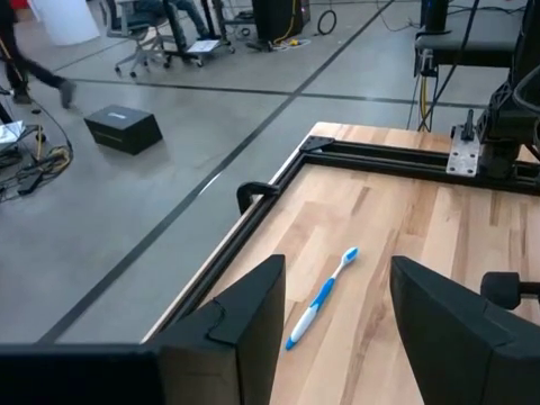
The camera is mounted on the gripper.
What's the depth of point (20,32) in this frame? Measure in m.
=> 6.010 meters.
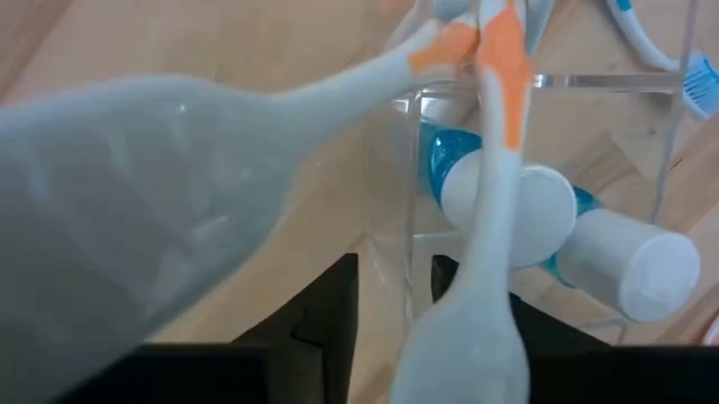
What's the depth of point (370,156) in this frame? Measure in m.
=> 0.161 meters.
